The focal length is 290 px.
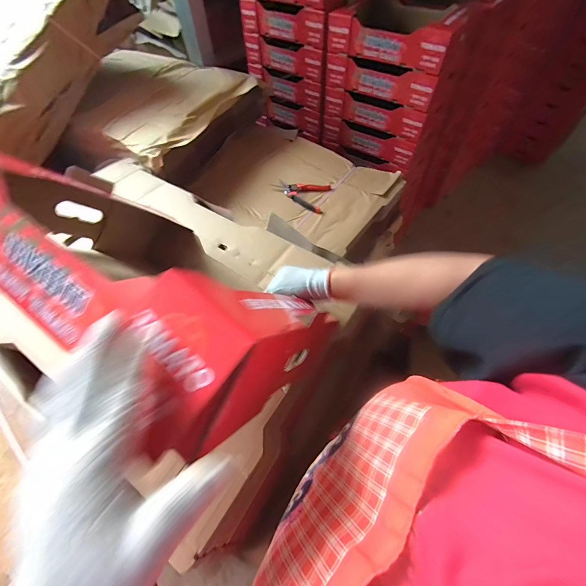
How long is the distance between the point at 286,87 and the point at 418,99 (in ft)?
1.785

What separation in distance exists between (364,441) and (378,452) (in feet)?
0.074

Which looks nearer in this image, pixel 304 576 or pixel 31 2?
pixel 304 576

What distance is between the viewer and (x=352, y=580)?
15.6cm

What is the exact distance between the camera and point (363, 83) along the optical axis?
99.3cm

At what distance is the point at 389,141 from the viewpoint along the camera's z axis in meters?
1.078

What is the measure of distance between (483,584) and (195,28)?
1342 millimetres

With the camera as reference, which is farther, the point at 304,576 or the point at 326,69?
the point at 326,69

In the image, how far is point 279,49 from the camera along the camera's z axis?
1095 mm

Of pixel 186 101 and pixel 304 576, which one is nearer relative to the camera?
pixel 304 576

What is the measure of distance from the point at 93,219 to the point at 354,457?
0.495m

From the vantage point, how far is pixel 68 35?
757mm

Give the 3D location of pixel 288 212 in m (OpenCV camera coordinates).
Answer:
(-0.013, -0.230, 0.836)

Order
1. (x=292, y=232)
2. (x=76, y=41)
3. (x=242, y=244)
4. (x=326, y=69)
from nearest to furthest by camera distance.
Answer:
(x=242, y=244), (x=292, y=232), (x=76, y=41), (x=326, y=69)

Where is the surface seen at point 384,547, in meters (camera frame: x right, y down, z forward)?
(0.052, 0.146, 0.168)

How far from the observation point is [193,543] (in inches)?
14.01

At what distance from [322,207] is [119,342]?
2.417 ft

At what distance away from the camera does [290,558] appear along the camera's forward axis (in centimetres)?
19.5

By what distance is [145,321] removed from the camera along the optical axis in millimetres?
195

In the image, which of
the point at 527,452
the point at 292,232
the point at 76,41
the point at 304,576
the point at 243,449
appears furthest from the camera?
the point at 76,41

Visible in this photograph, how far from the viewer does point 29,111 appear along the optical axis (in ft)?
2.477

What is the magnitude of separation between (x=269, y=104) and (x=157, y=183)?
0.821 meters

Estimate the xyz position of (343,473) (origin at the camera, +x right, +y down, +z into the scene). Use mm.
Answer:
(39, 140, 228)
